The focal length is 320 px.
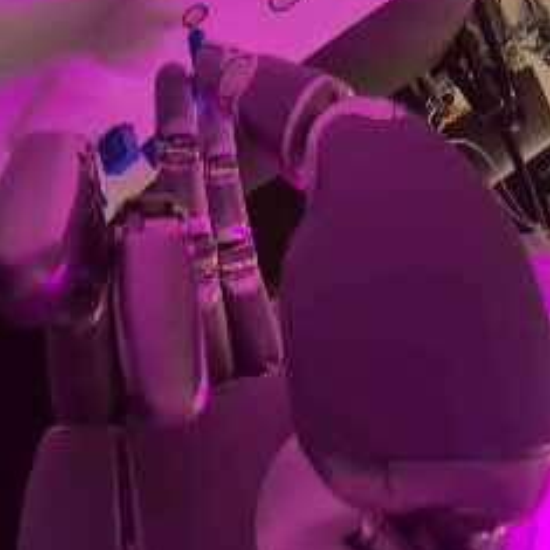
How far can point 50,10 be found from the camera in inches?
2.98

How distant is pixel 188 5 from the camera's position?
107 mm

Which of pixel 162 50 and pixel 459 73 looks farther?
pixel 459 73

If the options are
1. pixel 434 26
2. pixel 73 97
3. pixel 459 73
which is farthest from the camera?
pixel 459 73

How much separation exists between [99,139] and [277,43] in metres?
0.12

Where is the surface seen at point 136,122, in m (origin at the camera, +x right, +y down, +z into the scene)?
(-0.085, -0.071, 0.172)

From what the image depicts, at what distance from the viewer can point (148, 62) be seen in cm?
12.8

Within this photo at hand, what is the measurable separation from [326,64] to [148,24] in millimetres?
204

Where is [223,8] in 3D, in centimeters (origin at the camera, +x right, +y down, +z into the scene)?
(-2.5, -9.5, 11.9)

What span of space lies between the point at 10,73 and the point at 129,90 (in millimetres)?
65

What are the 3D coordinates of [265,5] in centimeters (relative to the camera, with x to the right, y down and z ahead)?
(-0.6, -10.7, 13.3)

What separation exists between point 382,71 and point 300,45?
243mm

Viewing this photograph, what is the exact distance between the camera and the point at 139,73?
0.13m

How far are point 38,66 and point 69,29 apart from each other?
2.0cm

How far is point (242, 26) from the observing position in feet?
0.46

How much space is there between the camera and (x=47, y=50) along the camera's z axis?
8.9 cm

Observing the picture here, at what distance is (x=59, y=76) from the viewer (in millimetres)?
105

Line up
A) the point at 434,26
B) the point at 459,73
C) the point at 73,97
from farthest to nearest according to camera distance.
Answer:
the point at 459,73 > the point at 434,26 > the point at 73,97

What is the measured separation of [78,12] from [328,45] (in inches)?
7.89

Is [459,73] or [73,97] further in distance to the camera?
[459,73]

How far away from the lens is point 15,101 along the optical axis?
0.326 feet

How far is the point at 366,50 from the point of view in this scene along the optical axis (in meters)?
0.28
